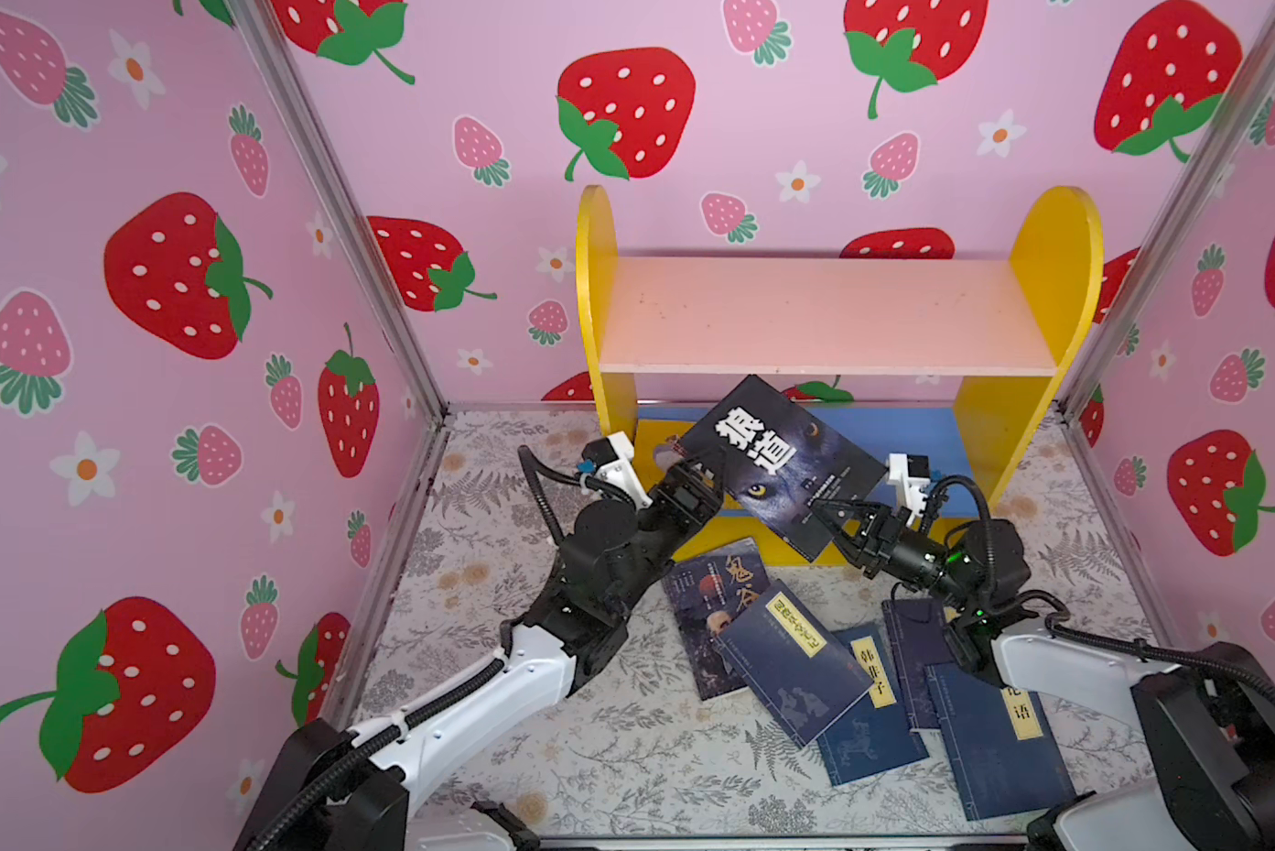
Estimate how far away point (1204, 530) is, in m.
0.938
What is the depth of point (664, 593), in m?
0.989
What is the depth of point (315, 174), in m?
0.902
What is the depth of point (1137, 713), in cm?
48.4
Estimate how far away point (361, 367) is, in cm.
105.9
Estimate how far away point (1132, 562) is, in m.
1.084
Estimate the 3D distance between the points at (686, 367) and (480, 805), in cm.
49.3
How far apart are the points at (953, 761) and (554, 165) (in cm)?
95.5
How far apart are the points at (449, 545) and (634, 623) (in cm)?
33.0
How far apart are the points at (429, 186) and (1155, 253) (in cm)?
108.0
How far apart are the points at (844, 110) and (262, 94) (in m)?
0.734
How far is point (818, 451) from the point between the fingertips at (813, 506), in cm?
7.1
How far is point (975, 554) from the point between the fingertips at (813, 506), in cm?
19.4
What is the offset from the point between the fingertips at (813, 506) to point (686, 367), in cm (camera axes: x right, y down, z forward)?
-14.4, -15.1, -5.9
